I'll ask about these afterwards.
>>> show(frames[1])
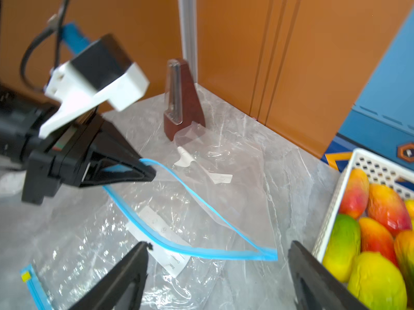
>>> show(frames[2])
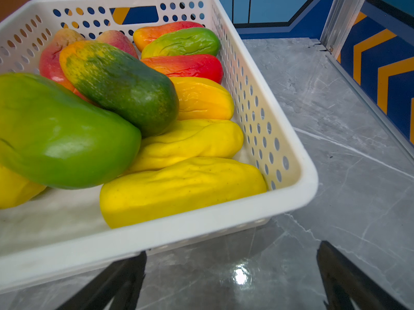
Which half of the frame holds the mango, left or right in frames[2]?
left
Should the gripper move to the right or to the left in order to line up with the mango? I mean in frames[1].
right
